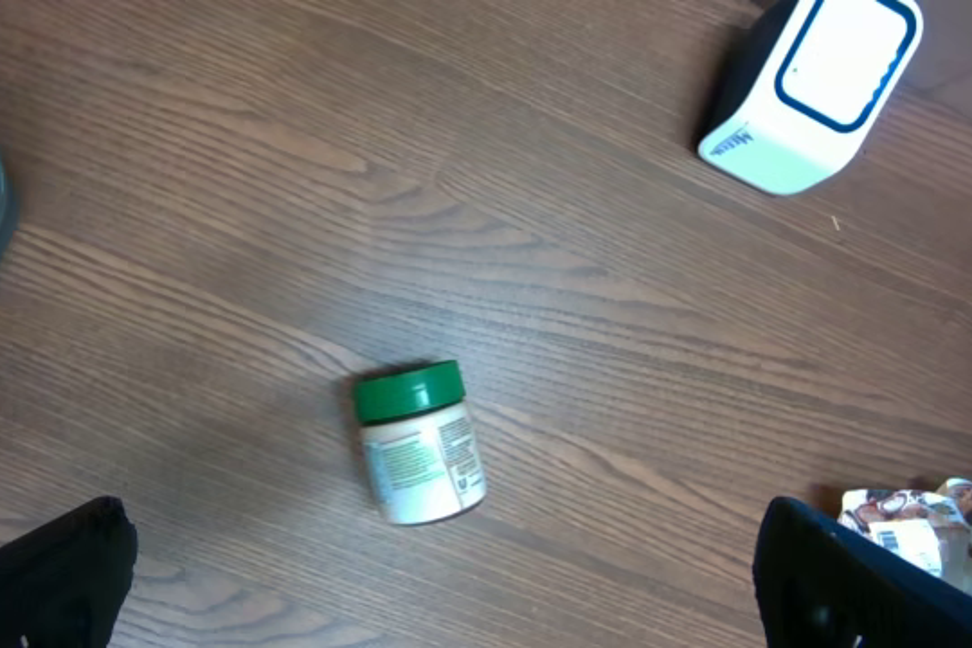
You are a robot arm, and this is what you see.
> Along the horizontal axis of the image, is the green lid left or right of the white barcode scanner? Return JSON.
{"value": "left"}
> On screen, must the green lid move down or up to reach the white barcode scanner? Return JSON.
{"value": "up"}
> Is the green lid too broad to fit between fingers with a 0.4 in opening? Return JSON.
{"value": true}
